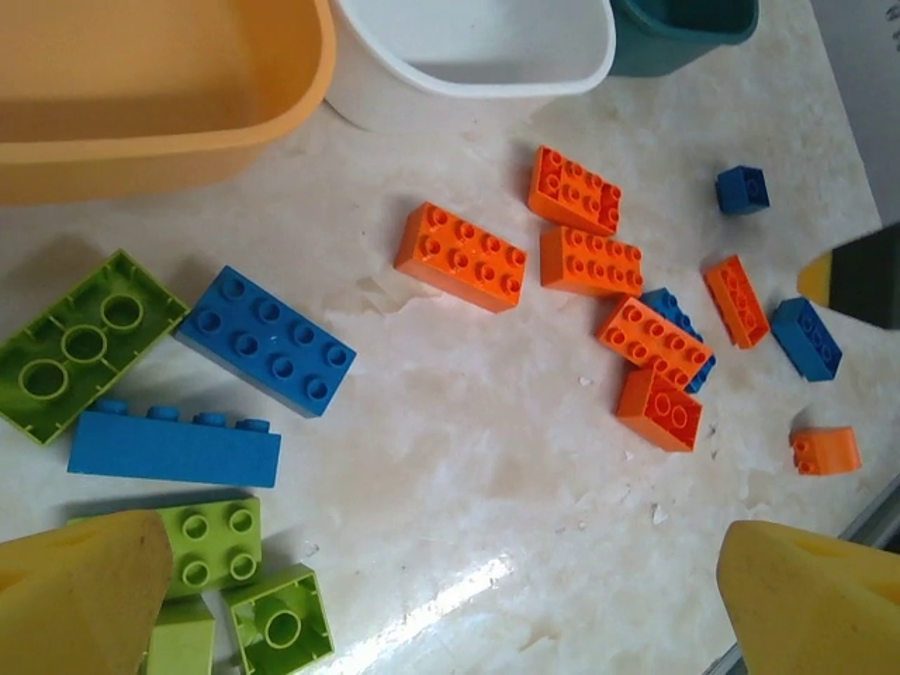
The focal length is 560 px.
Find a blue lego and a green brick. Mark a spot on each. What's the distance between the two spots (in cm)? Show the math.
Blue lego: pixel (155, 446), depth ≈ 18.0 cm
Green brick: pixel (61, 362), depth ≈ 18.4 cm
Gap across the image ≈ 4.4 cm
Depth gap = 18.4 - 18.0 = 0.4 cm
Straight-line distance = √(gap across the image² + depth gap²) = √(4.4² + 0.4²) = 4.4 cm
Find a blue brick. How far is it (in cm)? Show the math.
Position in the image: (239, 324)
Edge pixels: (199, 300), (335, 390)
Size in the image = √((335 - 199)² + (390 - 300)²) = 163 px
Physical size ≈ 6.2 cm
Depth = focal length × physical size / size in the image = 560 × 6.2 / 163 = 21.3 cm
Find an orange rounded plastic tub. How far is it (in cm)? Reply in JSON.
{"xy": [130, 97], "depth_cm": 22.2}
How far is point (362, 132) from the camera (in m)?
0.28
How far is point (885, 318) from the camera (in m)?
0.30
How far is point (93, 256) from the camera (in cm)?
20.8
